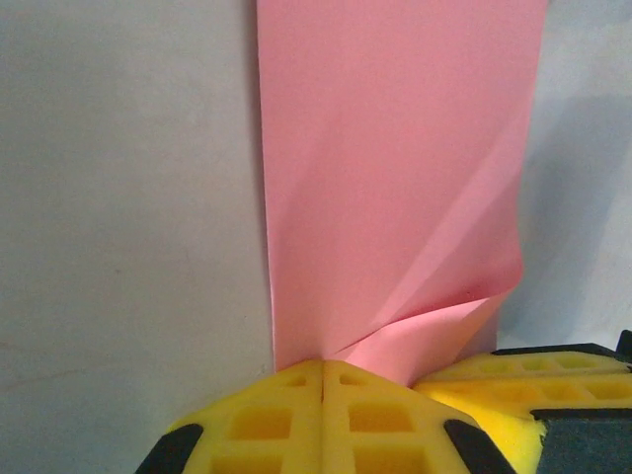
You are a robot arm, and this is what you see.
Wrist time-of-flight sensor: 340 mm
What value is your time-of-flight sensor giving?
340 mm
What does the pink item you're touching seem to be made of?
Paper or thin card
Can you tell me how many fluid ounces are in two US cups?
16 fluid ounces
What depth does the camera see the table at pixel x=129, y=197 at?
5.9cm
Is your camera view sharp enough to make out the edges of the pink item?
Yes, reasonably sharp
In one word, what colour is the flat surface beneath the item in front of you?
Grey
